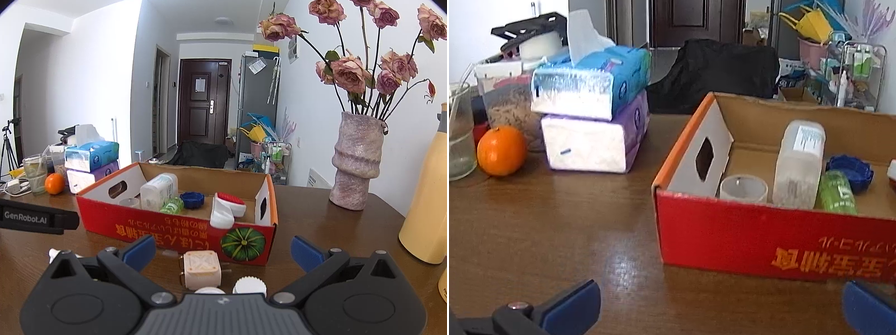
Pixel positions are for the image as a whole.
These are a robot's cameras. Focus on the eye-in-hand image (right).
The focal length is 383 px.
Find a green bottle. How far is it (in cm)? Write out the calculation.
Location: (836, 191)
Endpoints: (818, 188), (853, 194)
Size in the image = √((853 − 818)² + (194 − 188)²) = 36 px
Actual size ≈ 3.3 cm
Distance = focal length × actual size ÷ size in the image = 383 × 3.3 ÷ 36 = 35.1 cm
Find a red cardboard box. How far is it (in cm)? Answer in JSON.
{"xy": [826, 251], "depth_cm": 26.3}
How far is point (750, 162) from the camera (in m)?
0.445
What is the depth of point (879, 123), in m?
0.432
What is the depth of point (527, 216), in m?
0.338
